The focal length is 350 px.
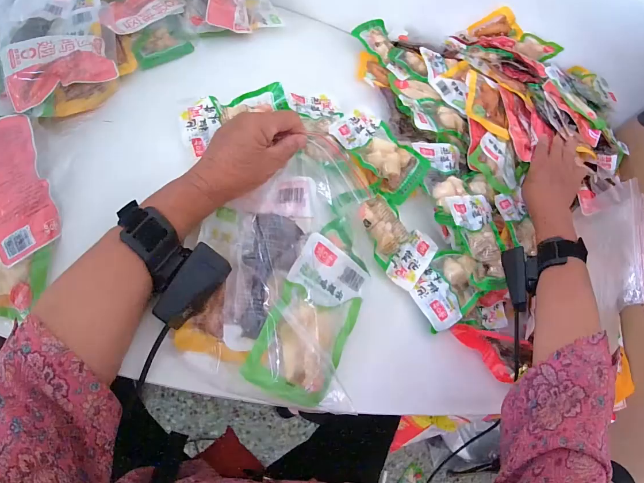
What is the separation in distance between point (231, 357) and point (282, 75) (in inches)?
13.76

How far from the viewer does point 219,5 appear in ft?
1.308

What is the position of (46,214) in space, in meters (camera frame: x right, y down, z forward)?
(-0.237, -0.028, 0.235)

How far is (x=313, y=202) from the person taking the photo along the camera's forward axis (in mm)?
335

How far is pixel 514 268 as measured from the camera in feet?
1.155

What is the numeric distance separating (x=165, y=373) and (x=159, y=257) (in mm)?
91

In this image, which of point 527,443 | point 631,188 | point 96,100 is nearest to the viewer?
point 527,443

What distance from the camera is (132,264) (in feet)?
0.741

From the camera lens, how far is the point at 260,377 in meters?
0.259

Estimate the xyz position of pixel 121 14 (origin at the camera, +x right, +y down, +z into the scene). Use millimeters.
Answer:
(-246, -282, 314)

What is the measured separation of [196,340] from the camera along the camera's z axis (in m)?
0.262

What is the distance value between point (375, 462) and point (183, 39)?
73.9 cm

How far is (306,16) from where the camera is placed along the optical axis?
20.43 inches

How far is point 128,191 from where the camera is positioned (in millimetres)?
274

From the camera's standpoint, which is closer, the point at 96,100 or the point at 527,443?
the point at 527,443

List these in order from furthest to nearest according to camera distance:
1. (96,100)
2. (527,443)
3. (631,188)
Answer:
(631,188) → (96,100) → (527,443)

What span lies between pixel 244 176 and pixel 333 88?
0.790 ft

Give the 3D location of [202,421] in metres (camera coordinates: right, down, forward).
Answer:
(-0.347, 0.503, 0.867)

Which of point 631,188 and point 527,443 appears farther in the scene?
point 631,188

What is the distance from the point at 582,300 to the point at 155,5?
0.605 meters

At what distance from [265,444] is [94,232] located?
905 millimetres

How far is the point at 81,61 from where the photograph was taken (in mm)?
274
